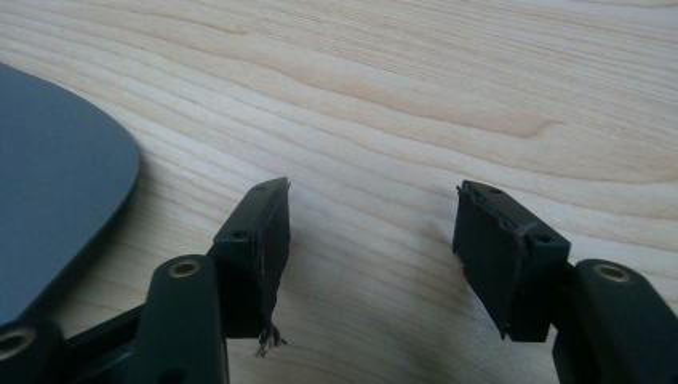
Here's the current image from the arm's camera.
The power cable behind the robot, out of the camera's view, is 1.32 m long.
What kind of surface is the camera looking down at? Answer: A light wood-grain surface
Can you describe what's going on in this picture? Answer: Two black gripper fingers reach in from the bottom of the view, held apart with nothing between them. Beneath them is a pale surface with a wood-grain pattern. A smooth, dark grey item with a rounded edge is partly visible on the left.
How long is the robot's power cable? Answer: The power cable is 1.32 m long.
Given pixel (319, 226) and pixel (253, 247), return the one closer to the camera. Answer in a sentence. Answer: Measured from the camera, the closer of pixel (319, 226) and pixel (253, 247) is pixel (253, 247).
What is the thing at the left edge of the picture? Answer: A flat, dark grey object with a rounded edge
What distance is the point at (55, 184) from the camera at? Answer in a sentence. Answer: From the lens, the point at (55, 184) is about 10.9 cm away.
